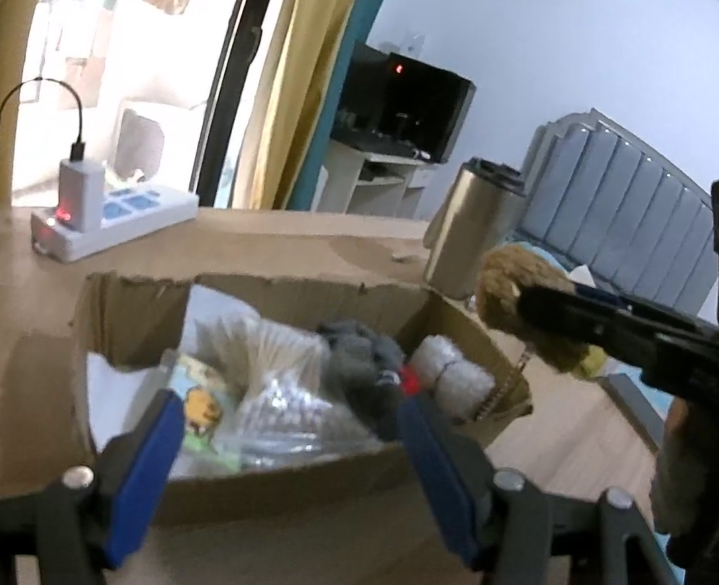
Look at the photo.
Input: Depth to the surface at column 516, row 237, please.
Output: 2154 mm.
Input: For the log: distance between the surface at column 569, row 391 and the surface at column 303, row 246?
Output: 357 mm.
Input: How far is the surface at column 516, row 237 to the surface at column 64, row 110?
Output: 2598 mm.
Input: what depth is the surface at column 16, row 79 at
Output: 297 mm.
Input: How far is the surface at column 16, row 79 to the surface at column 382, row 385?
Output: 512 mm.
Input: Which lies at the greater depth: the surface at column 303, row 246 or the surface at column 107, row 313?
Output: The surface at column 303, row 246.
